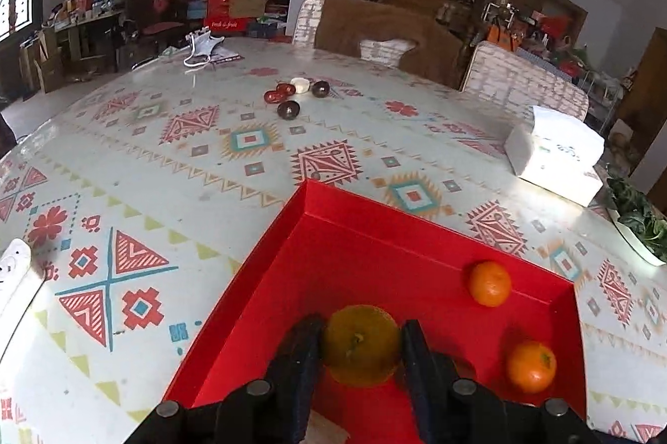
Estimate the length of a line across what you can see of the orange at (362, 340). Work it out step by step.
True size ~ 3.2 cm
Edges: (362, 304), (362, 387)
Size in the image = 387 - 304 = 83 px
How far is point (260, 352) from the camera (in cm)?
16.3
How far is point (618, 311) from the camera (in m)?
0.25
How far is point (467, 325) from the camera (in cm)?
20.3
